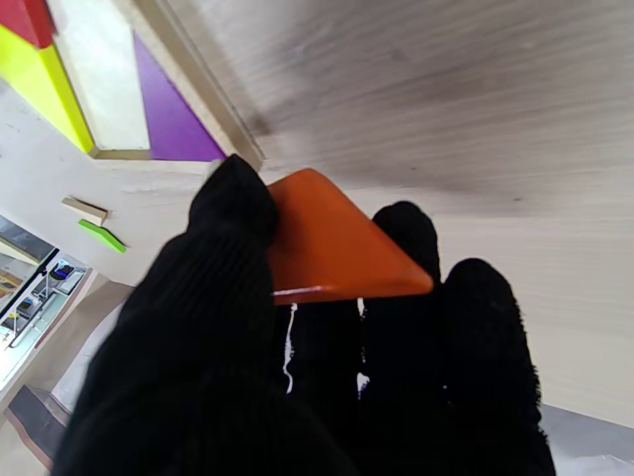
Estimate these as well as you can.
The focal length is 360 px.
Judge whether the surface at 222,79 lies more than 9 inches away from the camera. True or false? False.
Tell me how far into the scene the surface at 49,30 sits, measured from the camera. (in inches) 6.4 inches.
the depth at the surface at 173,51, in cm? 14.1 centimeters.
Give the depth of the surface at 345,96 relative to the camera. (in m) 0.133 meters.
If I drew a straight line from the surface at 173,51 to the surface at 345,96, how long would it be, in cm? 6.9 centimeters.
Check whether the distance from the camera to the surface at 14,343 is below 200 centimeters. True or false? False.
